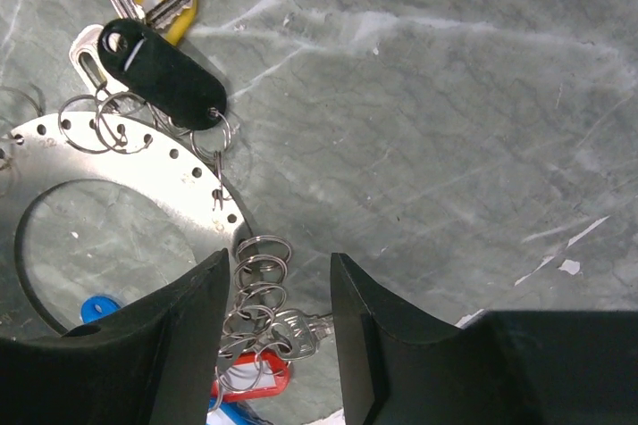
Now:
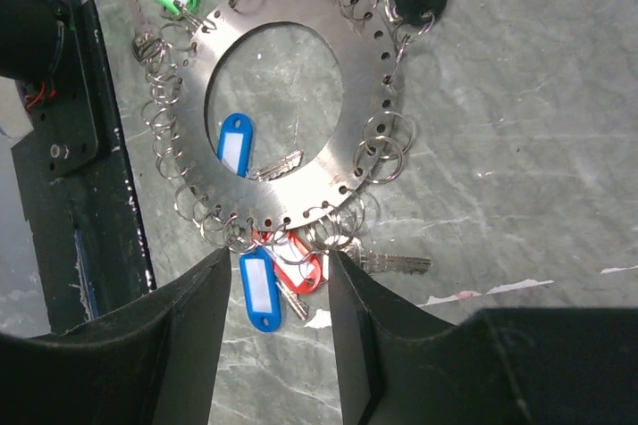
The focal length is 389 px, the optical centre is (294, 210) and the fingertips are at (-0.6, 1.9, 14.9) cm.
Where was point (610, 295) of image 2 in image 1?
[530, 298]
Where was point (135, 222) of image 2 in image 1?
out of view
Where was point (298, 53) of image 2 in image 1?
[119, 214]
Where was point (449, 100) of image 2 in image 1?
[309, 200]
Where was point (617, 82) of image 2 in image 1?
[450, 125]
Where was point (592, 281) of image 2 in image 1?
[512, 294]
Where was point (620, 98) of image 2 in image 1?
[460, 138]
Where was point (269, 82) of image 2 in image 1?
[107, 257]
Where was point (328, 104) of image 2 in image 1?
[188, 252]
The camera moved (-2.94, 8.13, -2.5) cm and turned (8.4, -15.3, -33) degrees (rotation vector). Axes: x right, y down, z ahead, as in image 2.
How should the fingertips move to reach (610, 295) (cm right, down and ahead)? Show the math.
Same point in image 1: (530, 298)
Lens distortion: small
With the camera's turn undone = (530, 298) rotated by (-8.4, 15.3, 33) degrees = (584, 572)
Shift in y = 572 - 295 = 277 px
Pixels from centre = 572 - 210 = 362 px
Depth = (focal length * move down - pixels from centre * move ahead) / shift = (389 * 8.13 - 362 * (-2.5)) / 277 = (3162.57 - (-905)) / 277 = 4067.57 / 277 = 14.7 cm
Right of the camera ~ 12.1 cm
Down from the camera ~ 3.2 cm
Offset = (right, down, depth) - fingertips = (12.1, 3.2, 14.7) - (-0.6, 1.9, 14.9) = (12.7, 1.3, -0.2) cm
Is that point where the fingertips would close? no
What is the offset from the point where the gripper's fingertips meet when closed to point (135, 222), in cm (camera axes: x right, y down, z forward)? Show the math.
Same point in image 1: out of view, so can't triangulate
Estimated depth ~ 26.4 cm
Right of the camera = (x - centre x) * depth / focal length = (135 - 294) * 26.4 / 389 = -10.8 cm
Down from the camera = (y - centre y) * depth / focal length = (222 - 210) * 26.4 / 389 = 0.8 cm
Offset = (right, down, depth) - fingertips = (-10.8, 0.8, 26.4) - (-0.6, 1.9, 14.9) = (-10.2, -1.1, 11.5) cm
Is that point where the fingertips would close? no
